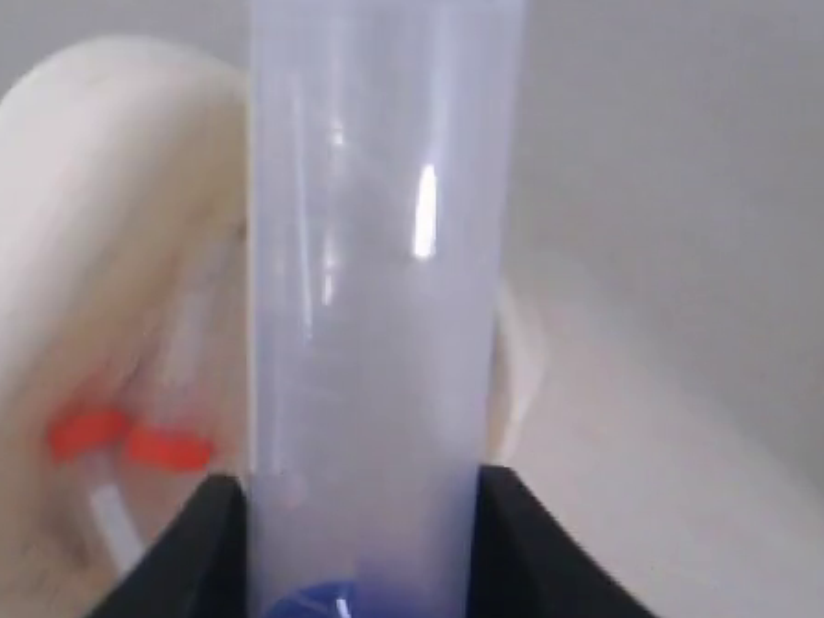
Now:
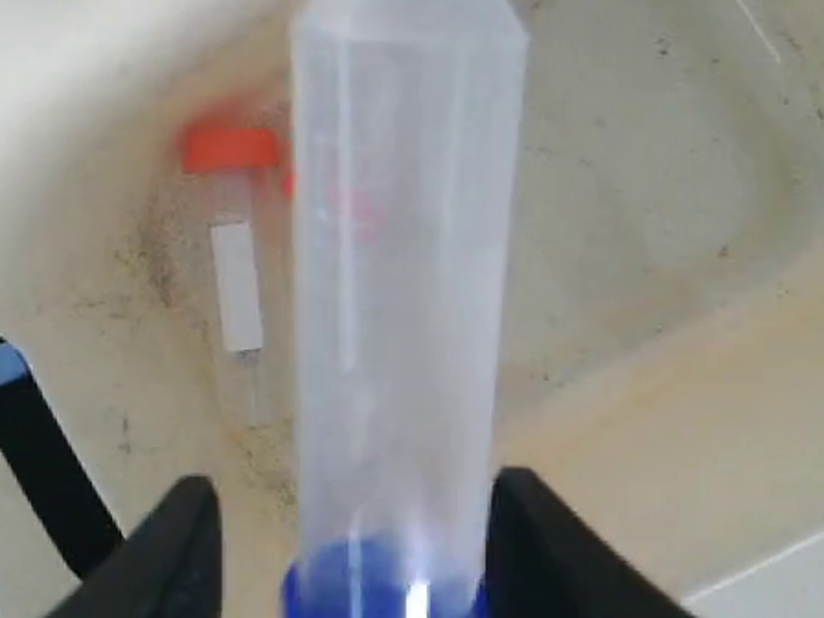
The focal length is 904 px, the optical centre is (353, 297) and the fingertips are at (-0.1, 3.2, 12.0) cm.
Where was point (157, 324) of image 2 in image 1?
[78, 587]
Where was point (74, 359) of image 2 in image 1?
out of view
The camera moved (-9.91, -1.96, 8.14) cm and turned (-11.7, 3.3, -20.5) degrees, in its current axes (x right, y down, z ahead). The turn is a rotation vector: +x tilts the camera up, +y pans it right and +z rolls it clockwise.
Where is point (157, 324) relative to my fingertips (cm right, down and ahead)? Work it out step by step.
Same point in image 1: (78, 587)
Lens distortion: small
Without the rotation = (78, 587) rotated by (11.7, -3.3, 20.5) degrees = (-21, 280)
Parallax in x = -21 − 157 = -178 px
Pixels from centre = -21 − 353 = -374 px
Depth = (focal length × move right − pixels from centre × move ahead) / parallax = (904 × (-9.91) − (-374) × 8.14) / (-178) = (-8958.64 − (-3044.36)) / (-178) = -5914.28 / (-178) = 33.2 cm
Right of the camera = (x − centre x) × depth / focal length = (157 − 353) × 33.2 / 904 = -7.2 cm
Down from the camera = (y − centre y) × depth / focal length = (324 − 297) × 33.2 / 904 = 1.0 cm
From the fingertips = (right, down, depth) − fingertips = (-7.2, 1.0, 33.2) − (-0.1, 3.2, 12.0) = (-7.1, -2.2, 21.2) cm
Between the fingers? no
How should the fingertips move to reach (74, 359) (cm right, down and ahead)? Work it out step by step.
Same point in image 1: out of view, so can't triangulate
Estimated depth ≈ 27.9 cm
Right of the camera = (x − centre x) × depth / focal length = (74 − 353) × 27.9 / 904 = -8.6 cm
Down from the camera = (y − centre y) × depth / focal length = (359 − 297) × 27.9 / 904 = 1.9 cm
From the fingertips = (right, down, depth) − fingertips = (-8.6, 1.9, 27.9) − (-0.1, 3.2, 12.0) = (-8.5, -1.3, 15.9) cm
Between the fingers? no
